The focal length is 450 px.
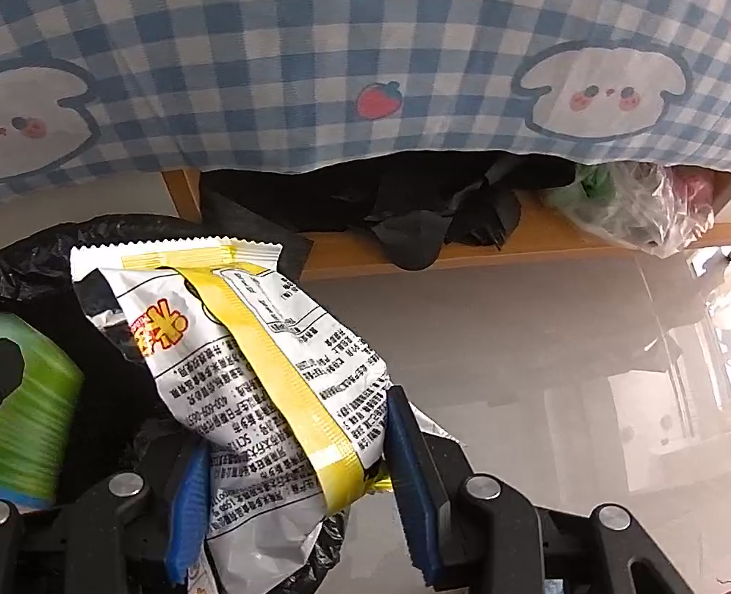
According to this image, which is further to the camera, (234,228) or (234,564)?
(234,228)

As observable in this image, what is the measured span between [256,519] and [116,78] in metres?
0.188

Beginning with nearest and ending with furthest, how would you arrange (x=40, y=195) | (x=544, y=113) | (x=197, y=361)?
(x=197, y=361), (x=544, y=113), (x=40, y=195)

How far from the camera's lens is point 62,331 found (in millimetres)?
281

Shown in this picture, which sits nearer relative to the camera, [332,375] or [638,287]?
[332,375]

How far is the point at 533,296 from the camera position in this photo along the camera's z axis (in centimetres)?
55.0

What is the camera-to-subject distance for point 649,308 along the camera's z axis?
56.4 cm

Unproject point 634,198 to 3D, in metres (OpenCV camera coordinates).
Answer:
(0.238, -0.083, 0.340)

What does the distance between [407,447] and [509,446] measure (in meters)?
0.426

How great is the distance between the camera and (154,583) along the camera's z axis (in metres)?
0.058

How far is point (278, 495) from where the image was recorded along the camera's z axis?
0.092 meters

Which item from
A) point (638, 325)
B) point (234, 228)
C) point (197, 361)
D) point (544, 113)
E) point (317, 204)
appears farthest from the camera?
point (638, 325)

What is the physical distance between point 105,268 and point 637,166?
0.393 metres

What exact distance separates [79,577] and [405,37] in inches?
8.29

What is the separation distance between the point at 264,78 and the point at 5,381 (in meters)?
0.163

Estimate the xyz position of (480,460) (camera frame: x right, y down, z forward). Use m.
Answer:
(0.128, 0.175, 0.458)

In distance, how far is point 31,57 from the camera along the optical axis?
0.457 ft

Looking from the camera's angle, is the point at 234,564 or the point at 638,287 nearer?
the point at 234,564

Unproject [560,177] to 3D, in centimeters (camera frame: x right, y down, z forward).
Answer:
(17.3, -10.2, 36.3)

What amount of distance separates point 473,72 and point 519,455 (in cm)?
40.5

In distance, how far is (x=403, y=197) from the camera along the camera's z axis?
13.86 inches

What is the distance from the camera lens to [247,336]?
95mm

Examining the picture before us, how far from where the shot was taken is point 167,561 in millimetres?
59
